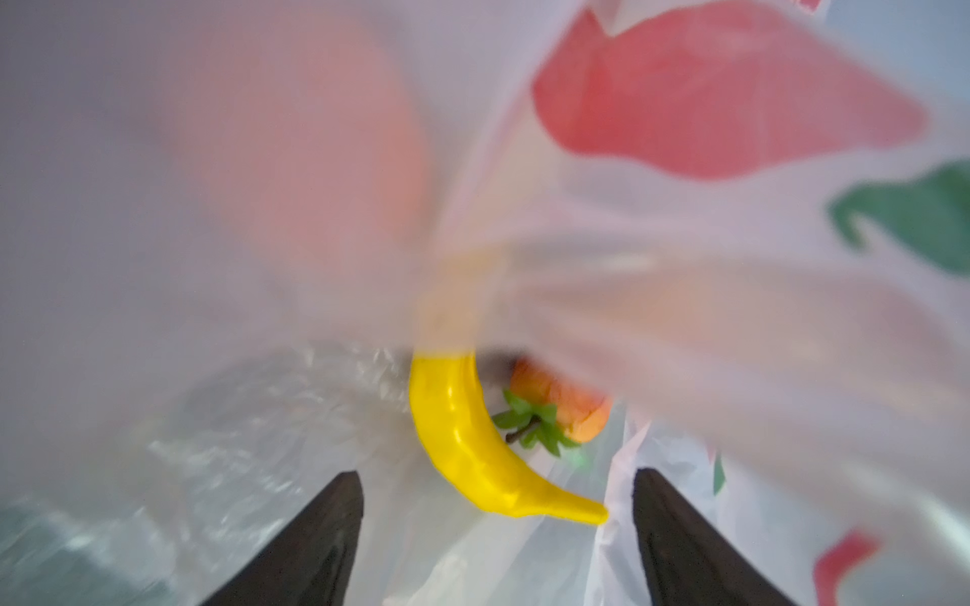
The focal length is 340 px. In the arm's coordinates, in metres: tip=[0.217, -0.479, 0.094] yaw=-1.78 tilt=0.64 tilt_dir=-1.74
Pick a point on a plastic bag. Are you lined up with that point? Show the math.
Plastic bag: at (156, 238)
Going straight down, the gripper lands at: (405, 388)
Gap right in the image ≈ -0.056 m
Gap up in the image ≈ 0.061 m
Image right, in the arm's axes = (cos(yaw), sin(yaw)) = (cos(-1.78), sin(-1.78)) = (-0.208, -0.978)
Image up, in the arm's axes = (-sin(yaw), cos(yaw)) = (0.978, -0.208)
Move = gap right × image right + gap up × image up = -0.056 × (-0.208, -0.978) + 0.061 × (0.978, -0.208) = (0.071, 0.042) m
New position = tip + move = (0.217, -0.479) + (0.071, 0.042) = (0.288, -0.437) m
Distance to move = √(0.071² + 0.042²) = 0.082 m
Lined up (within 0.02 m)? 0.082 ≥ 0.02, so no
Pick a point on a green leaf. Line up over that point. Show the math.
Green leaf: at (506, 417)
Going straight down, the gripper lands at: (405, 388)
Gap right in the image ≈ 0.046 m
Gap up in the image ≈ -0.034 m
Image right, in the arm's axes = (cos(yaw), sin(yaw)) = (cos(-1.78), sin(-1.78)) = (-0.208, -0.978)
Image up, in the arm's axes = (-sin(yaw), cos(yaw)) = (0.978, -0.208)
Move = gap right × image right + gap up × image up = 0.046 × (-0.208, -0.978) + (-0.034) × (0.978, -0.208) = (-0.043, -0.038) m
New position = tip + move = (0.217, -0.479) + (-0.043, -0.038) = (0.174, -0.517) m
Distance to move = √((-0.043)² + (-0.038)²) = 0.057 m
Already lined up (within 0.02 m)? 0.057 ≥ 0.02, so no
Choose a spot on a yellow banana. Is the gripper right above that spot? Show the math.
Yellow banana: at (473, 457)
Going straight down, the gripper lands at: (405, 388)
Gap right in the image ≈ 0.017 m
Gap up in the image ≈ -0.027 m
Image right, in the arm's axes = (cos(yaw), sin(yaw)) = (cos(-1.78), sin(-1.78)) = (-0.208, -0.978)
Image up, in the arm's axes = (-sin(yaw), cos(yaw)) = (0.978, -0.208)
Move = gap right × image right + gap up × image up = 0.017 × (-0.208, -0.978) + (-0.027) × (0.978, -0.208) = (-0.030, -0.011) m
New position = tip + move = (0.217, -0.479) + (-0.030, -0.011) = (0.187, -0.490) m
Distance to move = √((-0.030)² + (-0.011)²) = 0.032 m
Lined up (within 0.02 m)? 0.032 ≥ 0.02, so no
